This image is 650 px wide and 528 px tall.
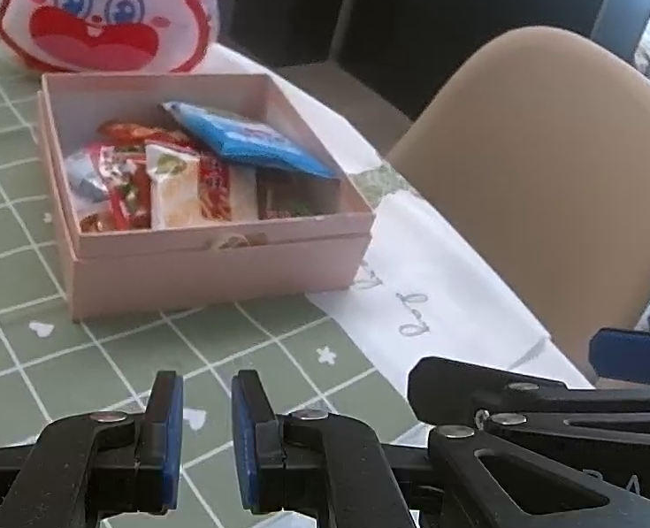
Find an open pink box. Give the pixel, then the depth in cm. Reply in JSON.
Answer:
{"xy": [216, 266], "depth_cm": 40.6}

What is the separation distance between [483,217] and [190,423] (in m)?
0.607

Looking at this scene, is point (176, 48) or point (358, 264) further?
point (176, 48)

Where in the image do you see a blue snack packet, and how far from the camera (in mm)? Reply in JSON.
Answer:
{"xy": [251, 140], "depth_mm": 464}

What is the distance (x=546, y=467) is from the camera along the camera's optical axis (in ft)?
0.299

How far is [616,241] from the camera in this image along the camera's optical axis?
2.442 ft

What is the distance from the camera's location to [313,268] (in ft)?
1.472

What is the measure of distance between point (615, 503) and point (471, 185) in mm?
830

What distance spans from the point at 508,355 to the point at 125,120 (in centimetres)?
35.5

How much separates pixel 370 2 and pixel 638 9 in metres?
1.063

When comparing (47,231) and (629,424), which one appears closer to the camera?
(629,424)

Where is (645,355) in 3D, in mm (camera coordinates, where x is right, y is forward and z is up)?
(118, 220, -34)

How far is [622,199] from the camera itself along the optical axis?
0.742 metres

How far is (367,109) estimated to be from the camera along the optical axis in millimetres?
2500

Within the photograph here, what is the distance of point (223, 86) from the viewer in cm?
54.6

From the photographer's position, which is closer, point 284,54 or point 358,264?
point 358,264

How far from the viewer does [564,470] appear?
90 mm

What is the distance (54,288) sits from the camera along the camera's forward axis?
40.0 cm

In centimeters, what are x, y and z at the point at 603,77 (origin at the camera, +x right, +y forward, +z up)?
(36.3, 76.9, 22.7)
